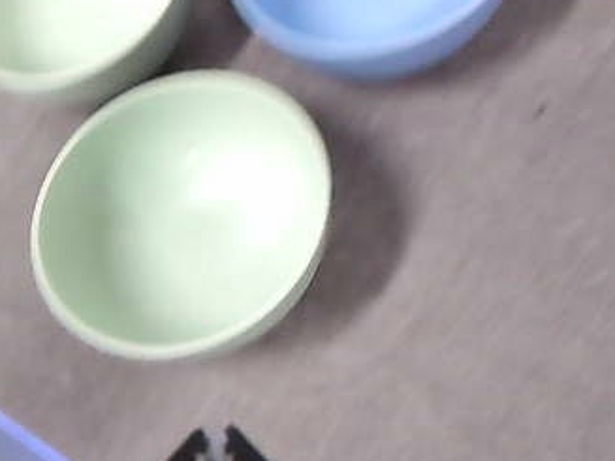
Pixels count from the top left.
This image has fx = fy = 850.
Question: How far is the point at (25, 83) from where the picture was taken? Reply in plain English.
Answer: Maybe 42.0 cm.

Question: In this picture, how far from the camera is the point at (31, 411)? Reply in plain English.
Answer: I'd say 39.6 cm.

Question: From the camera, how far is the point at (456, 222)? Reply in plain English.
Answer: It's roughly 38.8 cm from the lens.

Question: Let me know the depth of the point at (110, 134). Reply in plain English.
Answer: Estimated at 40.1 cm.

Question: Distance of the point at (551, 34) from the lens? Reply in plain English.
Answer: The camera is 41.7 cm from the point at (551, 34).

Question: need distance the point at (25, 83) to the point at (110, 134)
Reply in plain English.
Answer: Around 5.8 cm, point to point.

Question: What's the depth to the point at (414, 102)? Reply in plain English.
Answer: Approximately 42.1 cm.

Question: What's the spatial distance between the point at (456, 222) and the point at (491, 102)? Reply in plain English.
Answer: It's about 6.3 cm.

